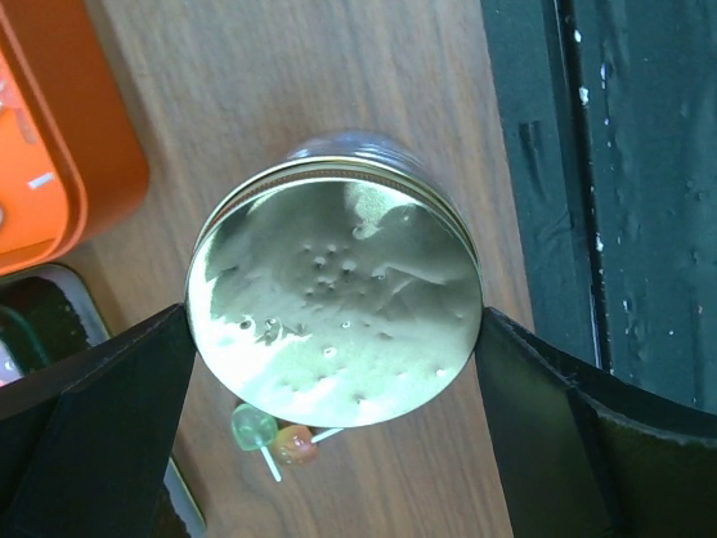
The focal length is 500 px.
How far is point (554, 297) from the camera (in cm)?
23.5
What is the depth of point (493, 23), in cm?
20.2
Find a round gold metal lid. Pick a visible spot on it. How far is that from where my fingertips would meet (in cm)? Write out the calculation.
Where the fingertips would meet: pixel (334, 316), depth ~ 14.8 cm
Round gold metal lid: pixel (335, 294), depth ~ 12.6 cm
Forward = object depth - fingertip depth = 12.6 - 14.8 = -2.2 cm
Right of the fingertips ~ 0.1 cm
Down from the fingertips ~ -0.9 cm
Straight-line distance = sqrt(forward**2 + right**2 + down**2) = sqrt((-2.2)**2 + 0.1**2 + (-0.9)**2) = 2.4 cm
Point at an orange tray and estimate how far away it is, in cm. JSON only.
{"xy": [66, 183], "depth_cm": 15.9}
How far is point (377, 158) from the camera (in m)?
0.132
